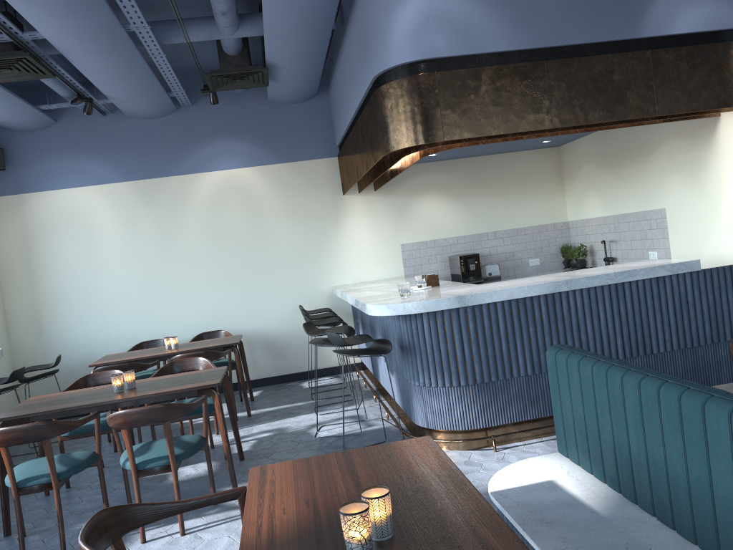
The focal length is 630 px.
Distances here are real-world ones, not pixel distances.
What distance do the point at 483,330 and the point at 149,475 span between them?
235 centimetres

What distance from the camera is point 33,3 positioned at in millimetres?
4140

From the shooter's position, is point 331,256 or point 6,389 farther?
point 331,256

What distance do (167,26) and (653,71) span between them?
13.3 ft

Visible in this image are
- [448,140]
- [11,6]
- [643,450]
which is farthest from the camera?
[11,6]

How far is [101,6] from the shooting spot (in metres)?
4.44

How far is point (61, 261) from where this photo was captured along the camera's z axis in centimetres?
746

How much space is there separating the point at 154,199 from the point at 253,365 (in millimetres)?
2326

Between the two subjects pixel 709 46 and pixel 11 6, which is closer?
pixel 709 46

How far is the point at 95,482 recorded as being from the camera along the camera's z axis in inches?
194

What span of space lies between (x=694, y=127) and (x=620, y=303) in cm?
216

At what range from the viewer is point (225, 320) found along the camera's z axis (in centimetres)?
773

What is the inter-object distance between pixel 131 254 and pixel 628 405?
653 cm

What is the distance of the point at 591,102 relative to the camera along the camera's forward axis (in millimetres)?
4736

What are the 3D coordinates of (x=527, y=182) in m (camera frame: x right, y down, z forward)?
(2.09, -1.19, 8.23)

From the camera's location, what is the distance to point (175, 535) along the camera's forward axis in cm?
372

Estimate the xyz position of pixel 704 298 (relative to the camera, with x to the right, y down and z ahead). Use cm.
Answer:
(248, 17, 466)

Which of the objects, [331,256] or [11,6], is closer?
[11,6]

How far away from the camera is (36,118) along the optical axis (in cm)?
697

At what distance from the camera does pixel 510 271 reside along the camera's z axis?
27.0 ft

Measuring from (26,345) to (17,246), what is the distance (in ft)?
3.80

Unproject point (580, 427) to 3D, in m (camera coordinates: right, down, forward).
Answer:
(0.90, 0.64, 2.66)

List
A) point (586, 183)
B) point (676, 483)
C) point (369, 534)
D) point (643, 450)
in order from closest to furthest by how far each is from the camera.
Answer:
1. point (369, 534)
2. point (676, 483)
3. point (643, 450)
4. point (586, 183)
